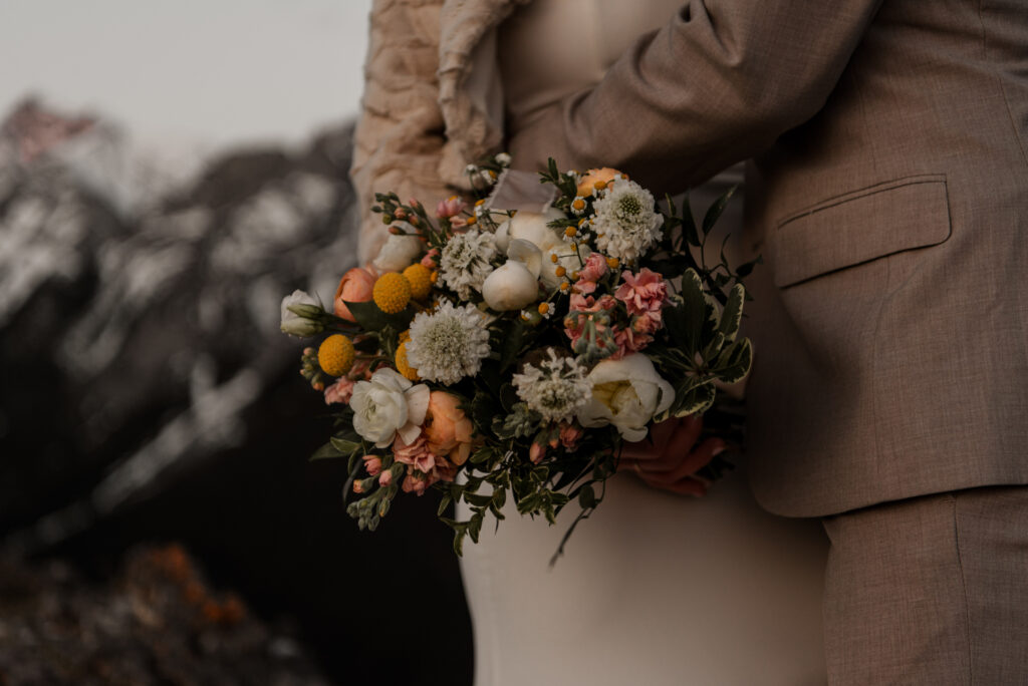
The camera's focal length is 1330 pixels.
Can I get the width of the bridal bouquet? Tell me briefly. Best guess: 34.6 centimeters.
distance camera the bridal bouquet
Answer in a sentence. I'd estimate 96.3 centimeters.
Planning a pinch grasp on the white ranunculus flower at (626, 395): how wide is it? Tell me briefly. Approximately 6.5 centimeters.
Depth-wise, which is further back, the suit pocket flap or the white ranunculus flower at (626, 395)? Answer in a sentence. The suit pocket flap is the farther one.
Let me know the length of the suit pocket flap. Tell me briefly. Roughly 14.8 centimeters.
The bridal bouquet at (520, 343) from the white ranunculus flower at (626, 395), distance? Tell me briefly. Roughly 9.0 centimeters in a straight line.
